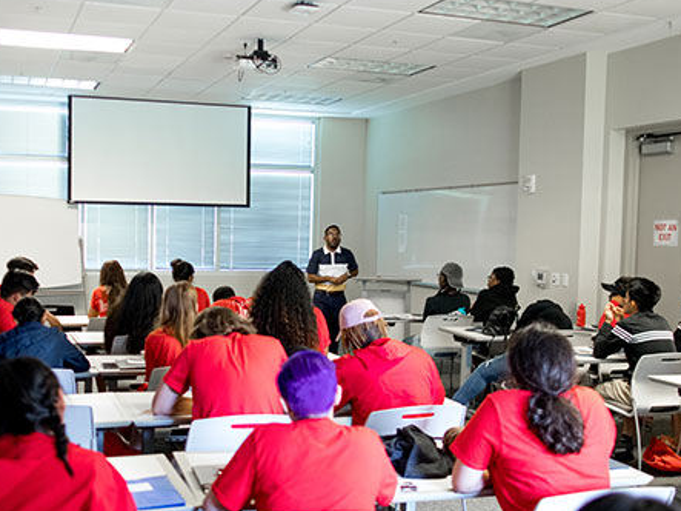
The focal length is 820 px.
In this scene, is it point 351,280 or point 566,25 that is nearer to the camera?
point 566,25

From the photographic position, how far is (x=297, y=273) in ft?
14.6

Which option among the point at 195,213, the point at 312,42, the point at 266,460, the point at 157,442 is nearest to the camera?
the point at 266,460

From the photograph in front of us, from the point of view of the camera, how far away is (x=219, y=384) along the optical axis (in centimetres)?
341

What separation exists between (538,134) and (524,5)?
202 centimetres

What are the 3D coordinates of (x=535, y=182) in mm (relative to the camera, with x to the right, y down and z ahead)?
(1826, -682, 7903)

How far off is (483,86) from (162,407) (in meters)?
6.52

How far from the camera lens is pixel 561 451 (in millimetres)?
2486

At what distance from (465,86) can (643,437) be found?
4.40m

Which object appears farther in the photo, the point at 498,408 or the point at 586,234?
the point at 586,234

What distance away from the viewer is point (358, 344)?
3830mm

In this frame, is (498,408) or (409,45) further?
(409,45)

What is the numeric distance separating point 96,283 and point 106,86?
2.63 m

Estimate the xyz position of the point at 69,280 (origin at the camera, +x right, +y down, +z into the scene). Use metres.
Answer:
(-3.35, 0.31, 9.88)

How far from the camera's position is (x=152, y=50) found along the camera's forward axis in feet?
24.4

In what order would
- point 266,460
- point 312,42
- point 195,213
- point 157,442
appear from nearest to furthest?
point 266,460 → point 157,442 → point 312,42 → point 195,213

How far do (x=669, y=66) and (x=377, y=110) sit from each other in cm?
458

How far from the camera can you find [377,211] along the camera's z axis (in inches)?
444

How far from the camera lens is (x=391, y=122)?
11.0 meters

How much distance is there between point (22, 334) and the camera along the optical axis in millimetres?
4042

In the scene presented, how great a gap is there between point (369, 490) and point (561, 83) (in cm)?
607

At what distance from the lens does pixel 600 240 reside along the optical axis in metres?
7.49

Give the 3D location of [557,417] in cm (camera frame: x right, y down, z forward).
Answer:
(64, 48, 248)
